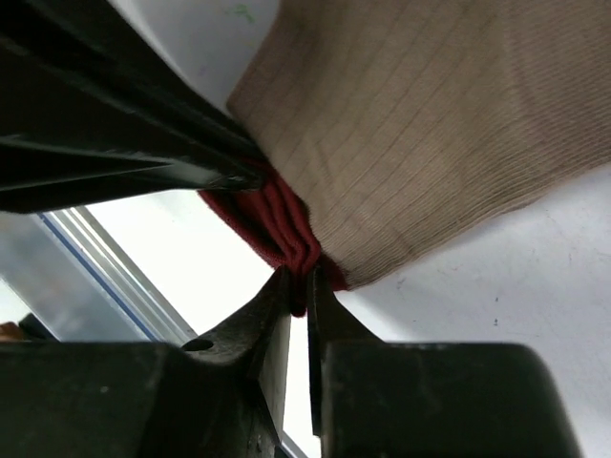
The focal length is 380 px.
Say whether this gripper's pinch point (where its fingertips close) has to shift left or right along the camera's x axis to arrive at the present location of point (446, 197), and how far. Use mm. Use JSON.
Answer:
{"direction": "right", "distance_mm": 41}

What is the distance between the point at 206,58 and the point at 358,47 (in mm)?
61

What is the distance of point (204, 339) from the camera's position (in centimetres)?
7.9

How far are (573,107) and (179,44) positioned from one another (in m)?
0.124

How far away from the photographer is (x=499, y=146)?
0.087 metres

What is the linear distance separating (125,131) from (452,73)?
7.7 cm

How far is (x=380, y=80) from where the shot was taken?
9.7 centimetres

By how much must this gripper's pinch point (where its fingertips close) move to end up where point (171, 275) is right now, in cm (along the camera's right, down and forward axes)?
(-8.9, 1.4, 9.9)

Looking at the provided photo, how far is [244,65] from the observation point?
4.84 inches

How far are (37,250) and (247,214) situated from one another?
371 millimetres

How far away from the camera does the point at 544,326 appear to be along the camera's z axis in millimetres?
114

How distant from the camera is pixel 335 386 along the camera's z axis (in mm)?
40

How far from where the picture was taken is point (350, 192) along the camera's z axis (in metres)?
0.115

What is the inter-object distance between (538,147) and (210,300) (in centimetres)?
20.2

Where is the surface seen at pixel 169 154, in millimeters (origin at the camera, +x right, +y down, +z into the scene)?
(-37, -19, 96)

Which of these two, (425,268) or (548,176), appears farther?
(425,268)

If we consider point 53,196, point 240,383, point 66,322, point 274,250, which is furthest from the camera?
point 66,322

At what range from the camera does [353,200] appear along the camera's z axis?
11.5cm

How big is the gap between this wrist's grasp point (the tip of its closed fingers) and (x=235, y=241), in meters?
0.049

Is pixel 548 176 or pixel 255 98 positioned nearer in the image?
pixel 548 176

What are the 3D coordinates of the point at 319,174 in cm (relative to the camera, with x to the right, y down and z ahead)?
(0.2, -1.7, 11.8)

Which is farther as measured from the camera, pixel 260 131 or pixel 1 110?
pixel 260 131

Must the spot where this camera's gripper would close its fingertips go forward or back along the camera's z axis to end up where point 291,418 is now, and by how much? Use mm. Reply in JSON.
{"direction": "forward", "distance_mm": 121}

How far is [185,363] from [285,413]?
25.9cm

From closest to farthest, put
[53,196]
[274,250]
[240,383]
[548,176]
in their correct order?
[240,383], [548,176], [53,196], [274,250]

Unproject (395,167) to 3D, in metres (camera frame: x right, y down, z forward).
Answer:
(0.023, -0.017, 0.105)

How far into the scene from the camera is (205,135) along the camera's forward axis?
10.8 cm
